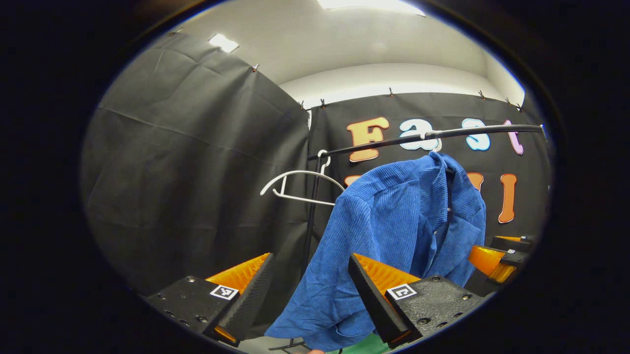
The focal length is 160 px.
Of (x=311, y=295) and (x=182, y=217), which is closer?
(x=311, y=295)

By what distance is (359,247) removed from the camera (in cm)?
18.8

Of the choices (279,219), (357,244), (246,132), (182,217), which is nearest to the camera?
(357,244)

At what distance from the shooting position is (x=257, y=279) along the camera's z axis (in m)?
0.090

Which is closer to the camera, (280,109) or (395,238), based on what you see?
(395,238)

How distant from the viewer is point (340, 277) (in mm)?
187

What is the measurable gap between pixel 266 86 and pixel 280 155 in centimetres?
50.7

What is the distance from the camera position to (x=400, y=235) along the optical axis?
22.3 centimetres

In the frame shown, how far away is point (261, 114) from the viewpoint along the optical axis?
2.533 ft

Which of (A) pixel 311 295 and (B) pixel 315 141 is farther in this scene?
(B) pixel 315 141

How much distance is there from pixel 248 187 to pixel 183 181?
1.073 feet

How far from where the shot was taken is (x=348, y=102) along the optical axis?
41.41 inches

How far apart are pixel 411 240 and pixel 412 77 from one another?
1731mm

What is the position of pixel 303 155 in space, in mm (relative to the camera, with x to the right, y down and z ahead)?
(-79, -197, 1143)

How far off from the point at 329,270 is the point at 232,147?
2.144 feet

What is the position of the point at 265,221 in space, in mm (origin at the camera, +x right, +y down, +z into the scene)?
(-261, 253, 783)

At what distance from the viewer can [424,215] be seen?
23.4cm

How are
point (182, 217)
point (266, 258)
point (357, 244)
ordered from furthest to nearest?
1. point (182, 217)
2. point (357, 244)
3. point (266, 258)

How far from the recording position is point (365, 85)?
1359 mm

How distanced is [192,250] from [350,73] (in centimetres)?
234.7

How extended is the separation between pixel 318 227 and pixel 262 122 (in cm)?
78.5

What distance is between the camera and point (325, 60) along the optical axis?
1507 millimetres

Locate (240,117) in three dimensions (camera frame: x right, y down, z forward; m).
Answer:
(-0.353, -0.337, 0.648)
